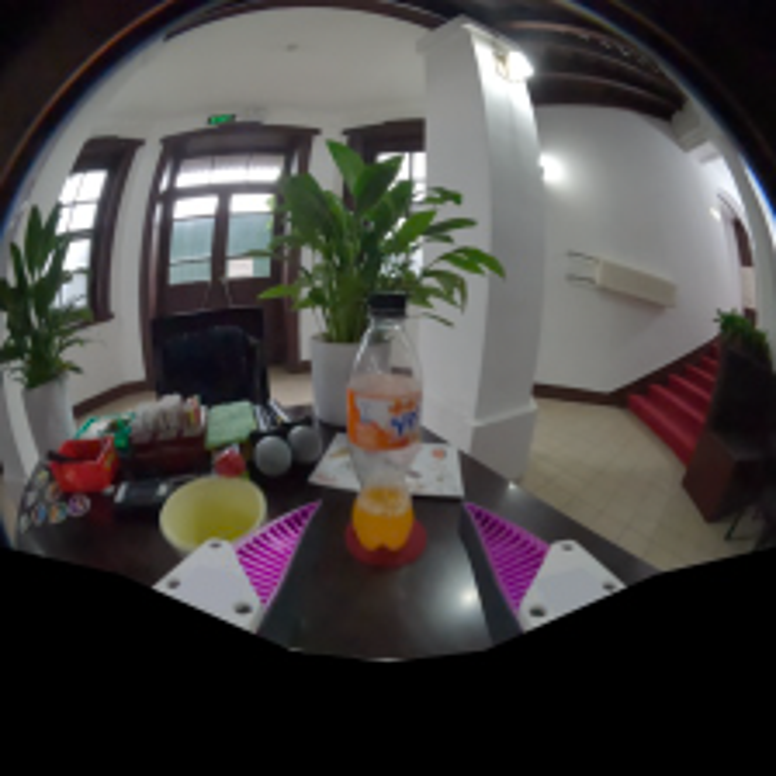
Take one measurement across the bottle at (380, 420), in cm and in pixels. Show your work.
Real span: about 5.0 cm
Edges: (348, 420), (417, 420)
Span in pixels = 417 - 348 = 69 px
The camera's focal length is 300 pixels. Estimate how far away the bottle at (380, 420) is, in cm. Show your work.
Depth = focal length * real span / span in pixels = 300 * 5.0 / 69 = 21.7 cm
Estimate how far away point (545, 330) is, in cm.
283.5
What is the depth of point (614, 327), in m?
2.49
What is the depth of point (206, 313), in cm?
87.1
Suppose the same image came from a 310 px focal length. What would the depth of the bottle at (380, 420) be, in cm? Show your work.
Depth = focal length * real span / span in pixels = 310 * 5.0 / 69 = 22.5 cm
